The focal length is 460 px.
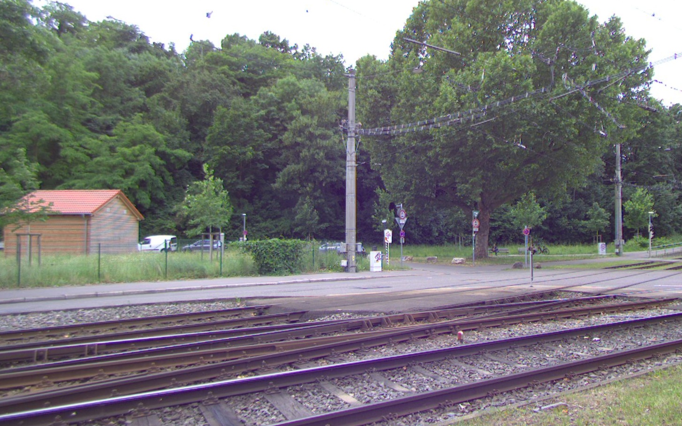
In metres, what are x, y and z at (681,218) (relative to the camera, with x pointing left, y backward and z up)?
(-46.25, -58.60, -0.70)

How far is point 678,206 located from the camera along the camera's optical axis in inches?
2461

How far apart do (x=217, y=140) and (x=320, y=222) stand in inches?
593

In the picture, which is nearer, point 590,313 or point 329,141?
point 590,313

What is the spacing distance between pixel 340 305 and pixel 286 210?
45.4 m

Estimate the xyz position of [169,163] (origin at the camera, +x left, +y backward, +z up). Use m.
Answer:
(19.26, -54.76, 5.34)

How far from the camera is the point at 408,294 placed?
41.7 feet

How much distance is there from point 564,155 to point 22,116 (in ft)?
166

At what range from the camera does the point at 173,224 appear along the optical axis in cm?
5276

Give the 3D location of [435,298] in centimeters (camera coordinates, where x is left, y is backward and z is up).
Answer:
(-247, -1180, -213)

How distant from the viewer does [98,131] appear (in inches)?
2187

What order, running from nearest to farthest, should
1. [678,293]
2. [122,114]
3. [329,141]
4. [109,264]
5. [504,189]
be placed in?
[678,293] < [109,264] < [504,189] < [329,141] < [122,114]

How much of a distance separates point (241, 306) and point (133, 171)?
44.4 m

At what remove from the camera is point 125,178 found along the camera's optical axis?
164 ft

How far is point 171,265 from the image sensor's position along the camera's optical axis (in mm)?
21955

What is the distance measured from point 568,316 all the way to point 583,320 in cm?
71

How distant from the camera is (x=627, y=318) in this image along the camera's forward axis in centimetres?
860

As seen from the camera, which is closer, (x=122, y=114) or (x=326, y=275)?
(x=326, y=275)

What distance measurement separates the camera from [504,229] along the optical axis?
2318 inches

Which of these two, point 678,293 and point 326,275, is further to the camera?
point 326,275

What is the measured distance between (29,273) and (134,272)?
3662 millimetres

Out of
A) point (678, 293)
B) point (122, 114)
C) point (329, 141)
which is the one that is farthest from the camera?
point (122, 114)

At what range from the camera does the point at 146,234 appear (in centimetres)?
4677
